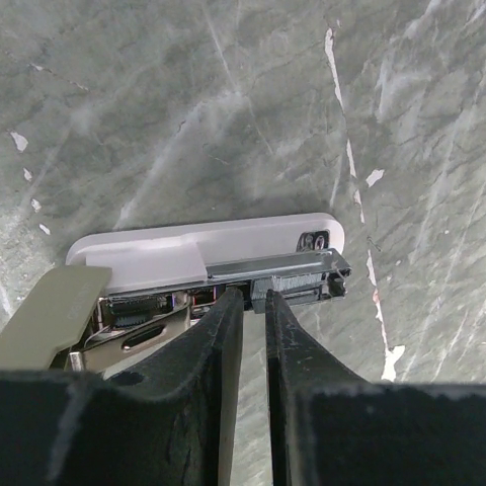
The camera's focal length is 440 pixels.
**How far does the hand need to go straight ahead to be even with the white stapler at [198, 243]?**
approx. 19 mm

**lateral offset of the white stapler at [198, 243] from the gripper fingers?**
left: 20 mm

